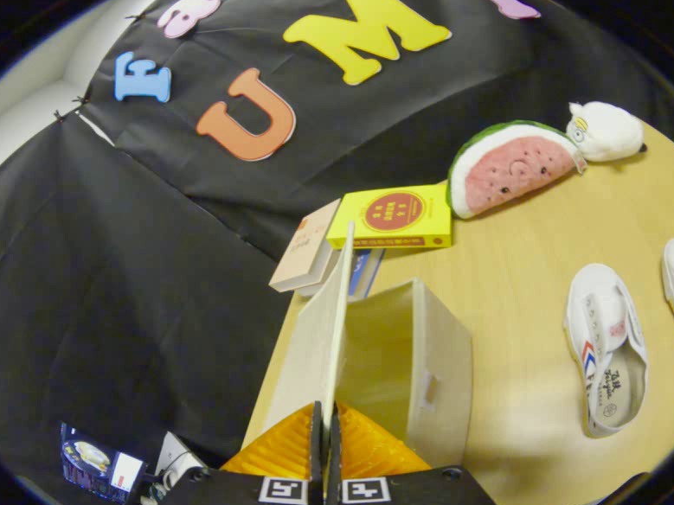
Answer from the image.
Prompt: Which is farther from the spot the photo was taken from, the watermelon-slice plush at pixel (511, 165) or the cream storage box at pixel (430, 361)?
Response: watermelon-slice plush

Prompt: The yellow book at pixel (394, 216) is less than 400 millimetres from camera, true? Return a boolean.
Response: False

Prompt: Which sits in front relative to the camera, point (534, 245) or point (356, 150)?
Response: point (534, 245)

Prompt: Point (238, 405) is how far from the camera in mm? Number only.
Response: 928

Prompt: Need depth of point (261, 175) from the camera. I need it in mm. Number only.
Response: 885

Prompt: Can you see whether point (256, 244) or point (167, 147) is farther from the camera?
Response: point (256, 244)

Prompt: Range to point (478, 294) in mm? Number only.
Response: 414

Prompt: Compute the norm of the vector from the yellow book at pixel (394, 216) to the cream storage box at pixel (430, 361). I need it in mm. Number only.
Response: 408

